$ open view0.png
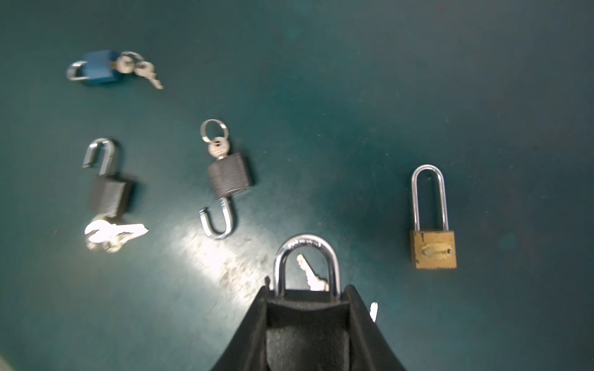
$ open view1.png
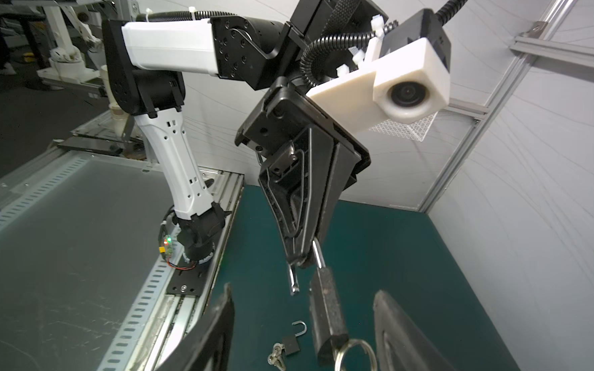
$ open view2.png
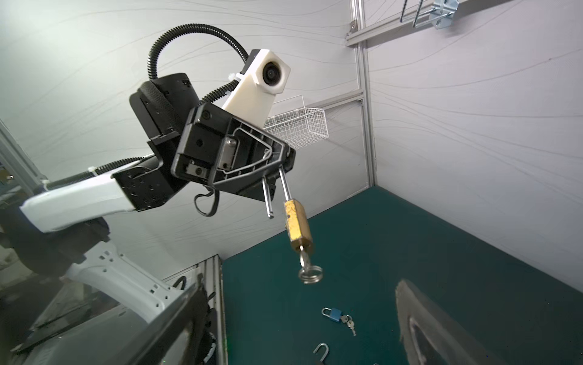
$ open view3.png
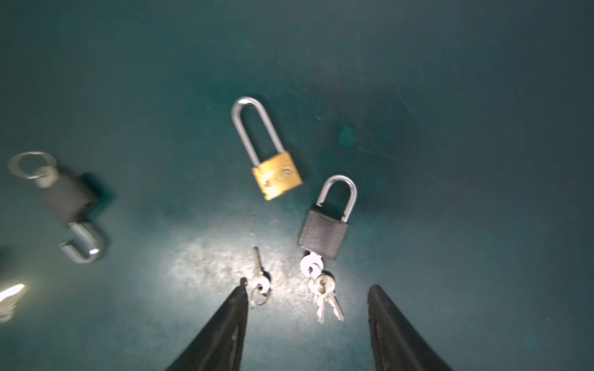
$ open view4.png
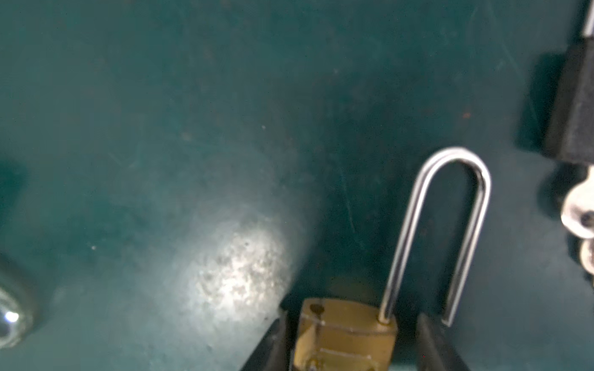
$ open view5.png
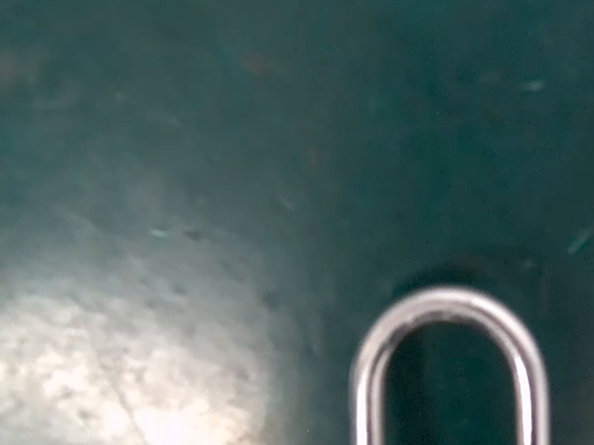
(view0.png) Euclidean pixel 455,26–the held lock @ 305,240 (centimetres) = 21.2
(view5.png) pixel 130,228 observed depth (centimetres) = 8.4
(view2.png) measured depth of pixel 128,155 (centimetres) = 58.6
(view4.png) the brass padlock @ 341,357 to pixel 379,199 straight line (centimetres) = 4.5
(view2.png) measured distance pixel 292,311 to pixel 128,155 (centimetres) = 60.9
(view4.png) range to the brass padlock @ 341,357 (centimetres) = 8.7
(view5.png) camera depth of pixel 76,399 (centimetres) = 9.0
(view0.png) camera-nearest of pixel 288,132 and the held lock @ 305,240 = held lock @ 305,240
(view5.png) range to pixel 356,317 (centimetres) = 8.0
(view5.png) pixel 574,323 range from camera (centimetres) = 7.5
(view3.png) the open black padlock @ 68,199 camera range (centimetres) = 16.1
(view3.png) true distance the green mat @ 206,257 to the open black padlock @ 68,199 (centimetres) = 11.1
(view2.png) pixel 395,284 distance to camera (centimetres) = 52.7
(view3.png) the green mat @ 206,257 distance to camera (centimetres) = 17.2
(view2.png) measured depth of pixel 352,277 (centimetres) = 57.2
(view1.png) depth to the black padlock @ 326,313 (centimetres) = 9.8
